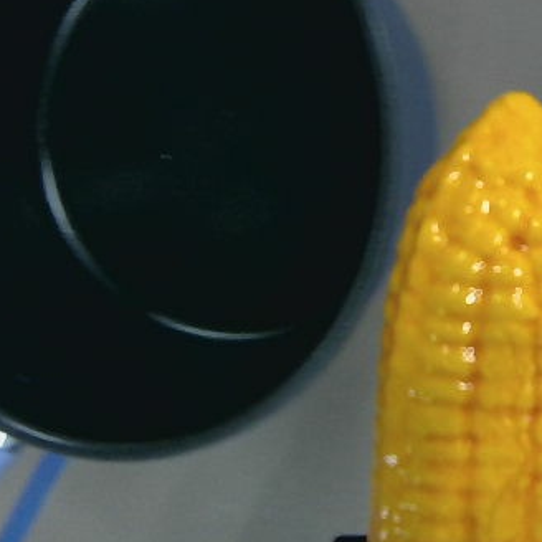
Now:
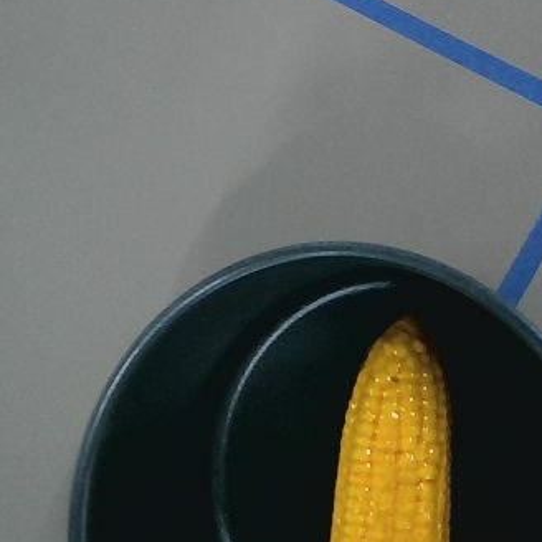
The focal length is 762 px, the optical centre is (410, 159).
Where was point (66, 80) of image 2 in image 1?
out of view
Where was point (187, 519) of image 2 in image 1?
out of view
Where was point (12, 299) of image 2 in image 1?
out of view
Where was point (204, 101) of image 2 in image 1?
out of view
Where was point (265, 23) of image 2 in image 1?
out of view
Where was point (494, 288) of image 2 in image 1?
out of view
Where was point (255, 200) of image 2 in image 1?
out of view
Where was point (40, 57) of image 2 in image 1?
out of view
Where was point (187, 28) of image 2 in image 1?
out of view
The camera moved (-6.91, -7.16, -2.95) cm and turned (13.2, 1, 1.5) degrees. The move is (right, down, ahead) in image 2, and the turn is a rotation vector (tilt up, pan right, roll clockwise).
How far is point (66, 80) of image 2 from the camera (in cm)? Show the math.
Match in image 1: out of view, so can't triangulate
Depth by eye ≈ 37.0 cm
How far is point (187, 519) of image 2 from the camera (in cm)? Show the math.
Match in image 1: out of view, so can't triangulate
Depth by eye ≈ 30.3 cm
